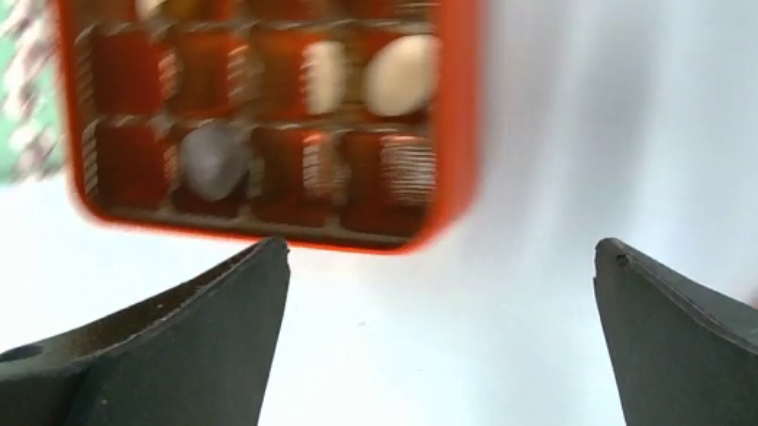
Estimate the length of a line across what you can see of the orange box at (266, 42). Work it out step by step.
Actual size ≈ 19.2 cm
Edges: (60, 42), (480, 42)
Apparent size = 480 - 60 = 420 px
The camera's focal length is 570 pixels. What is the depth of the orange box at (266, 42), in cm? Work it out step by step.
Distance = focal length × actual size / apparent size = 570 × 19.2 / 420 = 26.1 cm
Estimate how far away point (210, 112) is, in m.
0.261
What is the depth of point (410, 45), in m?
0.240
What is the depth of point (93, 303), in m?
0.343
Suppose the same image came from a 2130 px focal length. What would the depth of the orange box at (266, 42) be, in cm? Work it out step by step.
Distance = focal length × actual size / apparent size = 2130 × 19.2 / 420 = 97.4 cm
